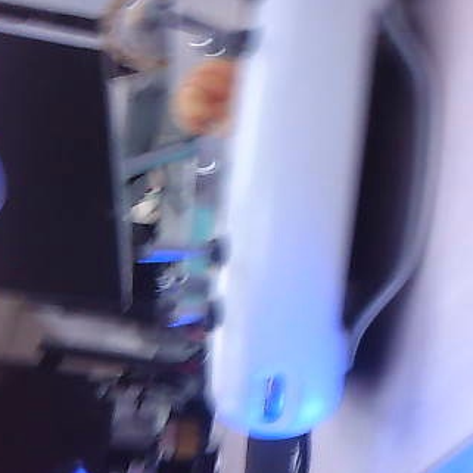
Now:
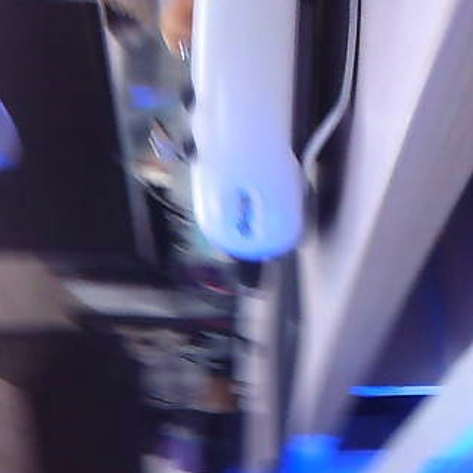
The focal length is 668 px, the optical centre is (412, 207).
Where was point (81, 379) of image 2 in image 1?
[42, 417]
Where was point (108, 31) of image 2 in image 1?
[111, 78]
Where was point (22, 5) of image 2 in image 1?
[23, 46]
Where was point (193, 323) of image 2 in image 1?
[167, 366]
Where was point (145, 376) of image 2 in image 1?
[110, 418]
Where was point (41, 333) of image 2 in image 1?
[5, 368]
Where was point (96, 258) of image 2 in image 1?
[72, 303]
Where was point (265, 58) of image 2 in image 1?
[315, 215]
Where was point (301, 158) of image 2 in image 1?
[343, 330]
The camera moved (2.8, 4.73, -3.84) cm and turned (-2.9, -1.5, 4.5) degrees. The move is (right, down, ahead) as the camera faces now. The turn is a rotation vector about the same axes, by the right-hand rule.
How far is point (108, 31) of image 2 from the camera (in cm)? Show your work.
In image 1: (111, 78)
Lens distortion: small
Corrected for the turn = (111, 78) rotated by (2.9, 1.5, -4.5) degrees = (118, 68)
Parallax in y = 68 - 31 = 37 px
Pixels from centre = 68 - 207 = -139 px
Depth = (focal length · move down - pixels from centre · move ahead) / parallax = (668 · 4.73 - (-139) · (-3.84)) / 37 = (3159.64 - 533.76) / 37 = 2625.88 / 37 = 71.0 cm
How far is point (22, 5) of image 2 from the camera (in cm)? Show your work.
In image 1: (23, 46)
Lens distortion: small
Corrected for the turn = (23, 46) rotated by (2.9, 1.5, -4.5) degrees = (29, 43)
Parallax in y = 43 - 5 = 38 px
Pixels from centre = 43 - 207 = -164 px
Depth = (focal length · move down - pixels from centre · move ahead) / parallax = (668 · 4.73 - (-164) · (-3.84)) / 38 = (3159.64 - 629.76) / 38 = 2529.88 / 38 = 66.6 cm
